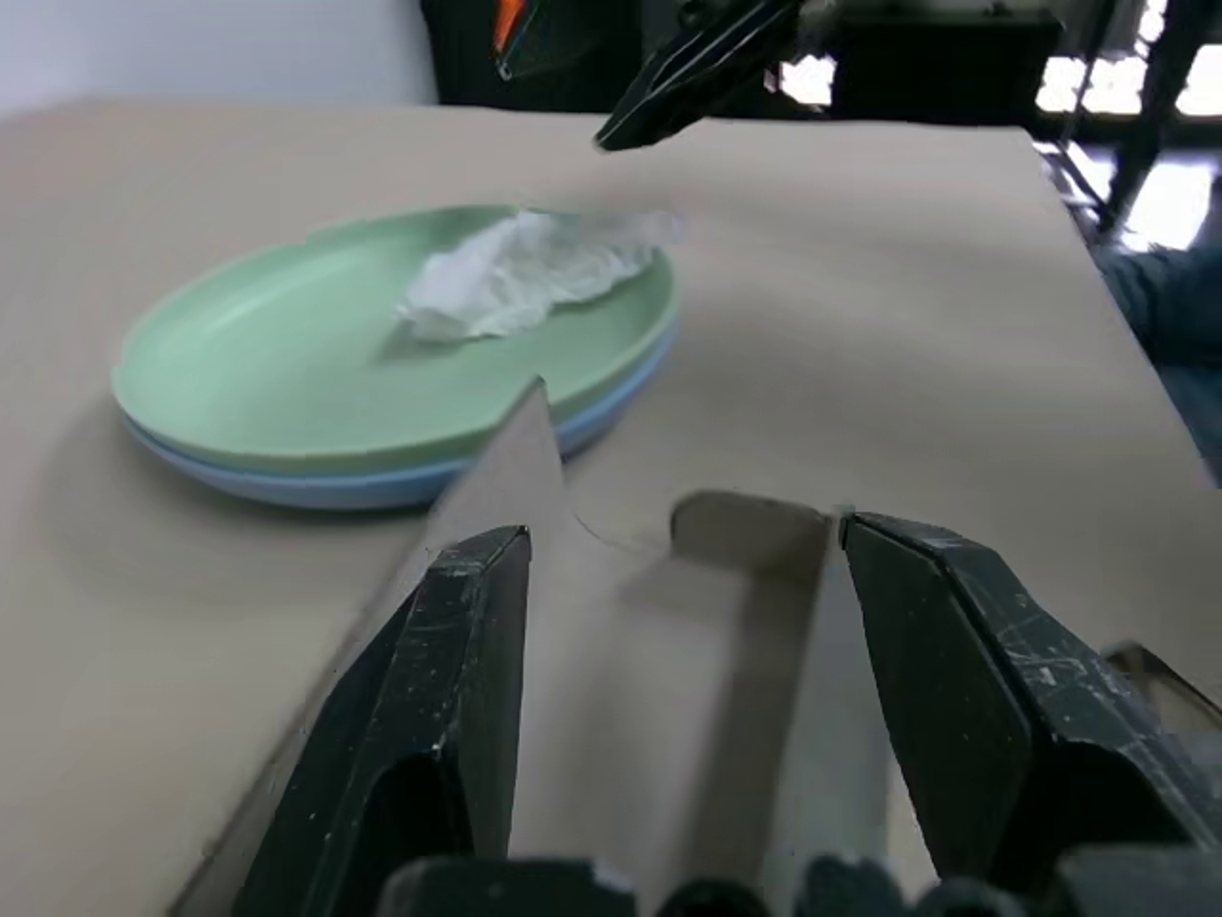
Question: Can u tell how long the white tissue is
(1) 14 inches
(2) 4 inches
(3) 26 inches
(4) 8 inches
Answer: (2)

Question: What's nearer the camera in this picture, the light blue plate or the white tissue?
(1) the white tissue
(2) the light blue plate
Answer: (2)

